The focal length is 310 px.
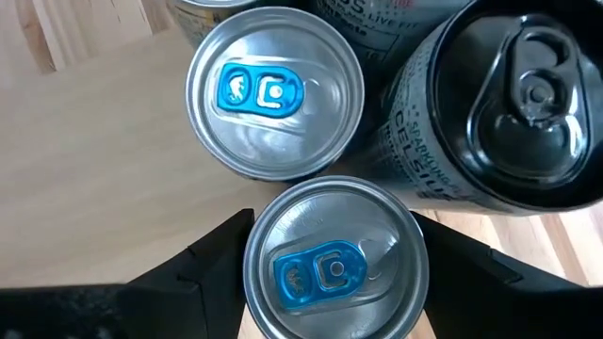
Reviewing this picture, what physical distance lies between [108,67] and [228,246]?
215mm

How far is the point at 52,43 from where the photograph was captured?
0.27 m

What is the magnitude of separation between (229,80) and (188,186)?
14.7 centimetres

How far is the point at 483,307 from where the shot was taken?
0.06 m

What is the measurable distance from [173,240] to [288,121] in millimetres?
164

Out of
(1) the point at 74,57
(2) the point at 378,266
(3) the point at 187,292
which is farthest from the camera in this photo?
(1) the point at 74,57

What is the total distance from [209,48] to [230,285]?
0.07m

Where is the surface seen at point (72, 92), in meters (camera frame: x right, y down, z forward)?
(-0.170, -0.056, 0.218)

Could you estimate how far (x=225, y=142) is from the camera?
8.6cm

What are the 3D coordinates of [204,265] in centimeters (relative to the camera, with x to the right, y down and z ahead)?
(-2.2, 2.1, 6.5)

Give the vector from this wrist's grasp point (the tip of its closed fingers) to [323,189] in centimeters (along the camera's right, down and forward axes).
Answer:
(-0.6, -1.3, -2.6)

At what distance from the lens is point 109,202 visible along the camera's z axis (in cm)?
21.1

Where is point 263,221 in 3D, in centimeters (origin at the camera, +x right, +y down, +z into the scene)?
(-1.2, 1.4, 8.1)

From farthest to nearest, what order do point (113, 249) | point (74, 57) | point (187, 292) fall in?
point (74, 57), point (113, 249), point (187, 292)

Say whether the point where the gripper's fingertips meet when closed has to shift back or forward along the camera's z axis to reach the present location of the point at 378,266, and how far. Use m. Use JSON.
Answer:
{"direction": "back", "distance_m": 0.028}

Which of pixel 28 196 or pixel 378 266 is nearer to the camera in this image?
pixel 378 266

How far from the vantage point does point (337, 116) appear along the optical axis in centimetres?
8.7

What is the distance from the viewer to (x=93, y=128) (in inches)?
8.52

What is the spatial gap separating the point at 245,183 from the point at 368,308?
6.03 inches

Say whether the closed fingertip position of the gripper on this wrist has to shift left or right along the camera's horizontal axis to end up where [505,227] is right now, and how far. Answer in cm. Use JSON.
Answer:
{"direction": "right", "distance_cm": 16.8}

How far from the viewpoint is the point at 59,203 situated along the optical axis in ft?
0.69

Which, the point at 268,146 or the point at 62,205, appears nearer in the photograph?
the point at 268,146

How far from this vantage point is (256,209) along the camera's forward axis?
21.6 cm

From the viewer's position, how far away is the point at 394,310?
0.260 feet

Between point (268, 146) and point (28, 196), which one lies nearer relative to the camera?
point (268, 146)

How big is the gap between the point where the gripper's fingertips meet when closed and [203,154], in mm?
142

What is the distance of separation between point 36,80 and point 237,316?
0.25 meters
